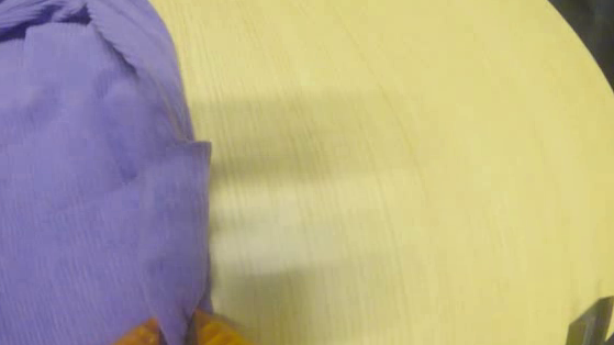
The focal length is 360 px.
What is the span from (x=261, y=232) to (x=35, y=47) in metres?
0.191

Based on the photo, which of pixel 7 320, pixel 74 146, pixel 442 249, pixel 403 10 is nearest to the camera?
pixel 7 320

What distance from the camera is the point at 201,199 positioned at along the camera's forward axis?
0.480ft

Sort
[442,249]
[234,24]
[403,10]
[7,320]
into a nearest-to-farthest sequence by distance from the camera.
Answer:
[7,320] → [442,249] → [234,24] → [403,10]

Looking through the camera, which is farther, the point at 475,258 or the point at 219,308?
the point at 475,258

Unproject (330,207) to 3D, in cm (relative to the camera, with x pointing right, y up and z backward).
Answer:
(1.2, -1.8, -16.9)

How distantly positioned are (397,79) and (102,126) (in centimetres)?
17.3

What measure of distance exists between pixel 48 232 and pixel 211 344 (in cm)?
9.7

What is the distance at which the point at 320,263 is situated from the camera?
0.158 m

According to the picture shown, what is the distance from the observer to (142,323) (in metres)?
0.121

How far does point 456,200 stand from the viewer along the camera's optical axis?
185 millimetres

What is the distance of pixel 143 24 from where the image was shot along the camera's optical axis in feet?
0.579

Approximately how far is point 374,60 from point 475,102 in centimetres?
7.6

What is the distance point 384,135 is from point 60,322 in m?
0.192

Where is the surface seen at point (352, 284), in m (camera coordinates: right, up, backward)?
(0.024, -0.057, -0.158)

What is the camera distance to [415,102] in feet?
0.672

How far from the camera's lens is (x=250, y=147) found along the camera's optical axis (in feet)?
0.566

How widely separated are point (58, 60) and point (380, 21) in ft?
0.711

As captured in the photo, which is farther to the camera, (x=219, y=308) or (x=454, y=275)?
(x=454, y=275)

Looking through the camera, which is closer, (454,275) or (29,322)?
(29,322)

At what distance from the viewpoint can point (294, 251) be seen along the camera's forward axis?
15.8 centimetres

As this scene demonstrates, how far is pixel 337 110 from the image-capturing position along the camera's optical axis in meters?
0.191

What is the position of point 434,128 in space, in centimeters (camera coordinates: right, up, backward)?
(7.8, 2.8, -20.0)
